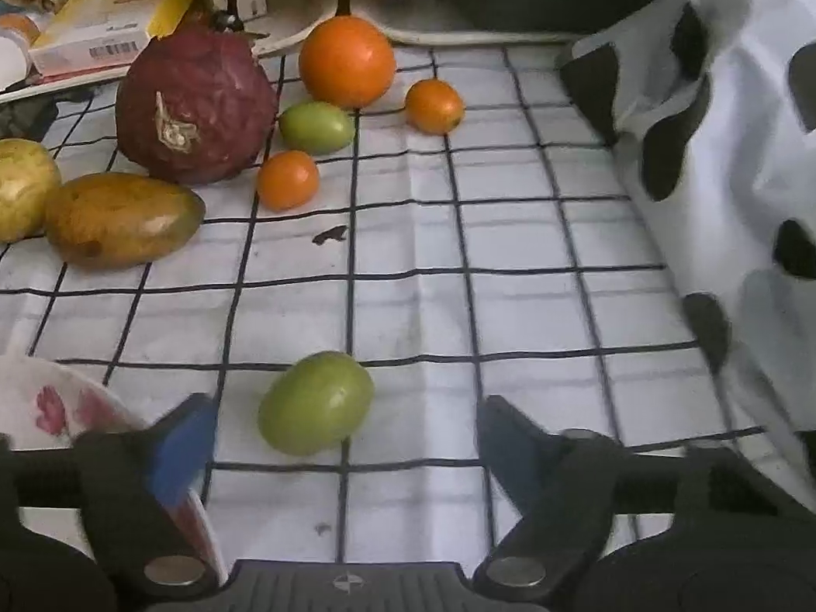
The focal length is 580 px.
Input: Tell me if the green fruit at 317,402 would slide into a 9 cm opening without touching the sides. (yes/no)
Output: yes
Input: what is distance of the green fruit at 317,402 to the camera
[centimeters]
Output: 17.5 cm
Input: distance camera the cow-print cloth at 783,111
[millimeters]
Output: 187 mm
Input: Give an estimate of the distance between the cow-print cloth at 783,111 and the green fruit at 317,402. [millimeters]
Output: 219 mm
